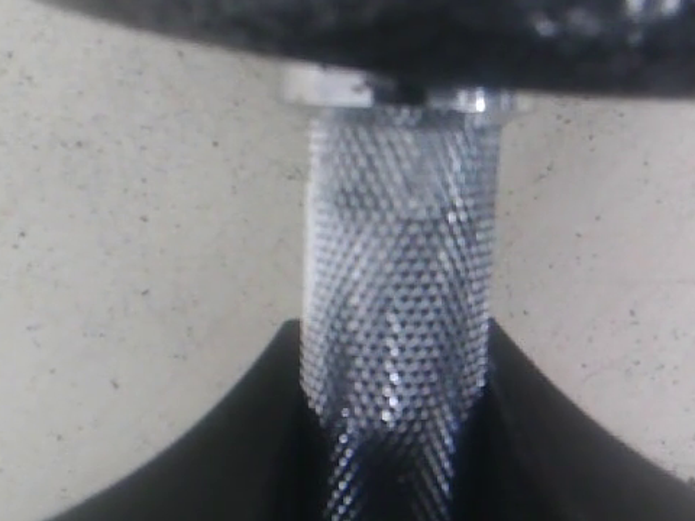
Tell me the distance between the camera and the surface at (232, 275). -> Roughly 0.127 m.
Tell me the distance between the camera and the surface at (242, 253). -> Roughly 0.126 m.
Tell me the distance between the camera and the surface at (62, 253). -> Roughly 0.125 m.
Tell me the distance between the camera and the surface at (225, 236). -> Roughly 0.126 m.
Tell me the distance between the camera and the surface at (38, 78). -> Roughly 0.119 m.
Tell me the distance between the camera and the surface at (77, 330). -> Roughly 0.128 m.
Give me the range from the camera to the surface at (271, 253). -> 0.127 m from the camera.
